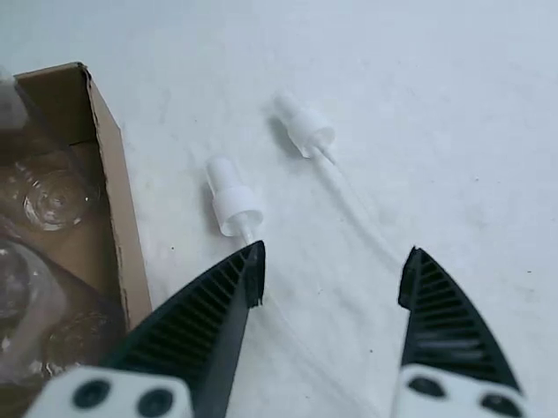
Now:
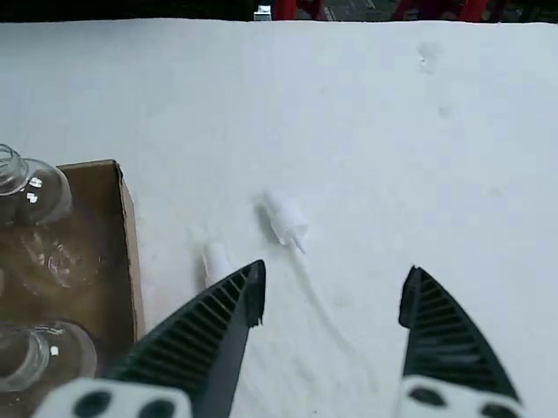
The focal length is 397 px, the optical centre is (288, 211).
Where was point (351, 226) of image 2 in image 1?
[389, 126]
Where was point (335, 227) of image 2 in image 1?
[368, 129]
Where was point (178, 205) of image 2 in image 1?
[173, 124]
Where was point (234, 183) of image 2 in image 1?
[238, 93]
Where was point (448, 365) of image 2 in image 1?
on the gripper
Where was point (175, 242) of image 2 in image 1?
[172, 167]
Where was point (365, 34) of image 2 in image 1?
out of view
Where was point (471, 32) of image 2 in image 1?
out of view
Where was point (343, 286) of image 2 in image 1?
[387, 197]
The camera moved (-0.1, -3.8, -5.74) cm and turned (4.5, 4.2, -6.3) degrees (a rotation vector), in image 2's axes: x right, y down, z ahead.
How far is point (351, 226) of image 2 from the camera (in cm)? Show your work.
Same point in image 1: (389, 126)
Lens distortion: small
Corrected for the turn = (389, 126) rotated by (-4.5, -4.2, 6.3) degrees = (364, 169)
Parallax in y = 169 - 226 = -57 px
Pixels from centre = 169 - 211 = -42 px
Depth = (focal length * move down - pixels from centre * move ahead) / parallax = (397 * (-3.8) - (-42) * (-5.74)) / (-57) = (-1508.6 - 241.08) / (-57) = -1749.68 / (-57) = 30.7 cm
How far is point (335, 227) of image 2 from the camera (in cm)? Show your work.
Same point in image 1: (368, 129)
Lens distortion: small
Corrected for the turn = (368, 129) rotated by (-4.5, -4.2, 6.3) degrees = (344, 169)
Parallax in y = 169 - 227 = -58 px
Pixels from centre = 169 - 211 = -42 px
Depth = (focal length * move down - pixels from centre * move ahead) / parallax = (397 * (-3.8) - (-42) * (-5.74)) / (-58) = (-1508.6 - 241.08) / (-58) = -1749.68 / (-58) = 30.2 cm
